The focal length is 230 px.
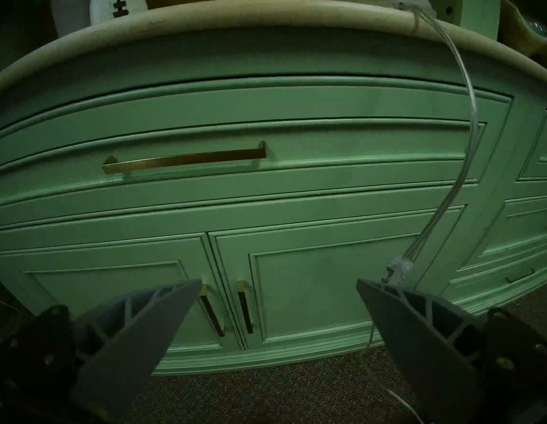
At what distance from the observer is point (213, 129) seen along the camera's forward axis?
0.720 ft

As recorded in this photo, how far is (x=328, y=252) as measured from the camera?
0.366 m

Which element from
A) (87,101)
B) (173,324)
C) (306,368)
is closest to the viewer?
(173,324)

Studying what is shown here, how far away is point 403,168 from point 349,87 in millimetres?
128

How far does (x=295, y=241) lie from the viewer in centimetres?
33.7

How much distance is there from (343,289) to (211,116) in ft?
1.307

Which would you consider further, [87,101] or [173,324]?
[87,101]

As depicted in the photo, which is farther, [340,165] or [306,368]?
[306,368]

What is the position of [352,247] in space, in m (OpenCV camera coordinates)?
(0.127, 0.056, 0.366)

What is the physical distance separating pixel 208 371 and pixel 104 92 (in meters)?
0.716

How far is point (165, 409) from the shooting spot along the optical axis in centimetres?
54.0

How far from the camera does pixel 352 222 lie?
327 millimetres

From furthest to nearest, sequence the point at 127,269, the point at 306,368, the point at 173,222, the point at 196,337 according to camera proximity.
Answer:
the point at 306,368 → the point at 196,337 → the point at 127,269 → the point at 173,222

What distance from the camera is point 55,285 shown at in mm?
337

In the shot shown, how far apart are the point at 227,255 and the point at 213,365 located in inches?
17.78

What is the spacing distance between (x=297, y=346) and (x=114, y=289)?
1.570ft

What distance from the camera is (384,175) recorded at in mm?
282

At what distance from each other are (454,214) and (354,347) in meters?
0.498

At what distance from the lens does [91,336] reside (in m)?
0.061

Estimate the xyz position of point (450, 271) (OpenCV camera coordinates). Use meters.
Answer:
(0.396, 0.131, 0.470)

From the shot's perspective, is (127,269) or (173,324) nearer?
(173,324)

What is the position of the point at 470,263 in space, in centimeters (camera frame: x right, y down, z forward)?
(45.0, 11.6, 46.6)

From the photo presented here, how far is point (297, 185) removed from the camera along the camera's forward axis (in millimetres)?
275
